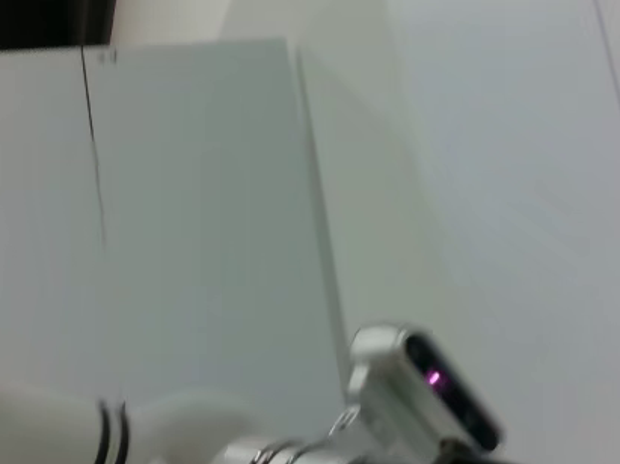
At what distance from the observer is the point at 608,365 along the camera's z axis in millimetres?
783

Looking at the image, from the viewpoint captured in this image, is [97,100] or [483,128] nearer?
[483,128]

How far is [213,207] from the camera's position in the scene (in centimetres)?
144.9

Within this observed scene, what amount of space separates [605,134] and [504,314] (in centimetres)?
23.5

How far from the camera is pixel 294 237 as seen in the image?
144.4 cm

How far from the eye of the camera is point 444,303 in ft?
3.433

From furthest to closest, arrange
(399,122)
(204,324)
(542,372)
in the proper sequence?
1. (204,324)
2. (399,122)
3. (542,372)

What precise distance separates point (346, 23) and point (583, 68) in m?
0.528

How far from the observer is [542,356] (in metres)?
0.872

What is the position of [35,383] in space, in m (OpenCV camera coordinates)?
(-0.408, 0.226, 1.351)

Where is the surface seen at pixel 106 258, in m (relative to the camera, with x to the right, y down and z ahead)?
(-0.316, 0.041, 1.412)

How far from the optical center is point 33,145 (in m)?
1.459

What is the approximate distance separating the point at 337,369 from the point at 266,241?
0.755 ft

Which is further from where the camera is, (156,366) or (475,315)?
(156,366)

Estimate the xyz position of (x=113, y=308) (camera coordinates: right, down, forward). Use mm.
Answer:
(-300, 117, 1392)

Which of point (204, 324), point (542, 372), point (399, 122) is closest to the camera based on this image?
point (542, 372)

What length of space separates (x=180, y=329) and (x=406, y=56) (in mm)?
564

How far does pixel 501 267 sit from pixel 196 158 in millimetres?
680

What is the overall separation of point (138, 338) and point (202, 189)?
259 millimetres

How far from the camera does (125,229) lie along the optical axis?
1.428 metres

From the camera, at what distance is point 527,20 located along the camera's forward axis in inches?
33.53

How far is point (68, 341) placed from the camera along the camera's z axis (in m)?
1.373

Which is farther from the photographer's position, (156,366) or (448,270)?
(156,366)
